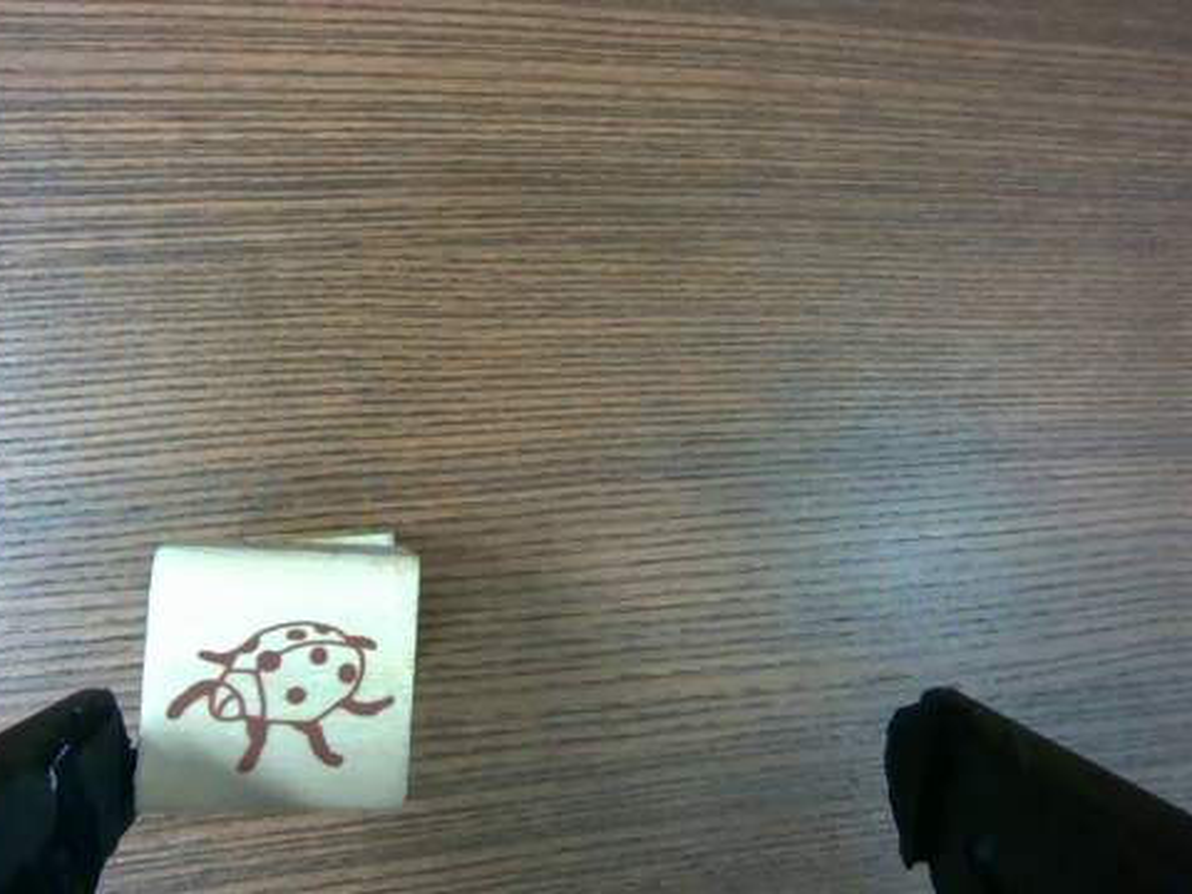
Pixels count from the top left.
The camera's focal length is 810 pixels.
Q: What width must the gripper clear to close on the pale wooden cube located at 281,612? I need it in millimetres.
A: 30 millimetres.
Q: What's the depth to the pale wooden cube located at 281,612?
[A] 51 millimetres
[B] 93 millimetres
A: [B]
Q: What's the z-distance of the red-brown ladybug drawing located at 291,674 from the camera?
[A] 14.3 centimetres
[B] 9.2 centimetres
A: [B]
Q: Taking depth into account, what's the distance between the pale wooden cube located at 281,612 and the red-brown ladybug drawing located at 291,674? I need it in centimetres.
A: 0.7 centimetres.
